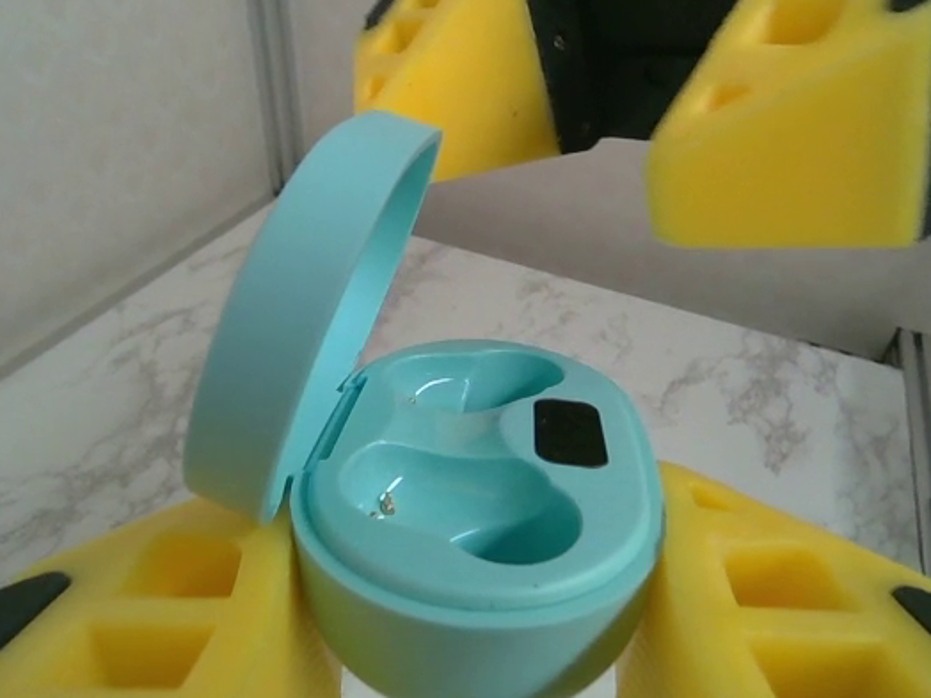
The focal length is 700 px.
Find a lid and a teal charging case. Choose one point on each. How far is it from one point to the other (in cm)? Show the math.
Lid: at (324, 258), depth ≈ 6.2 cm
Teal charging case: at (469, 485), depth ≈ 7.1 cm
Difference in the image plane ≈ 2.6 cm
Depth difference = 7.1 - 6.2 = 0.9 cm
Total distance = sqrt(difference in the image plane^2 + depth difference^2) = sqrt(2.6^2 + 0.9^2) = 2.8 cm
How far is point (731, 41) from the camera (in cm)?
9.3
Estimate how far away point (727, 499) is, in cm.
7.4
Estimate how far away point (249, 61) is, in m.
0.799
